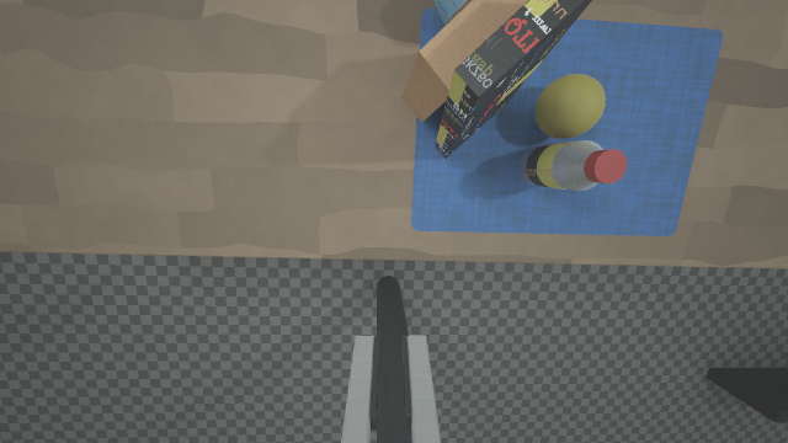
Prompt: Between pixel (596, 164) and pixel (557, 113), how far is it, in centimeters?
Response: About 7.8cm.

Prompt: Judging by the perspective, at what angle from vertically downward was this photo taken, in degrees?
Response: About 12°.

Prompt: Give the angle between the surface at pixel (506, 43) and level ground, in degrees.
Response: About 13°.

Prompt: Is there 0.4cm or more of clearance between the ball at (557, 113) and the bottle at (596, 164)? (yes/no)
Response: Yes.

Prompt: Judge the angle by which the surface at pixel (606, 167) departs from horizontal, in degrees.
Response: About 0°.

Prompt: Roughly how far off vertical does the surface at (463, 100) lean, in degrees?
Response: About 0°.

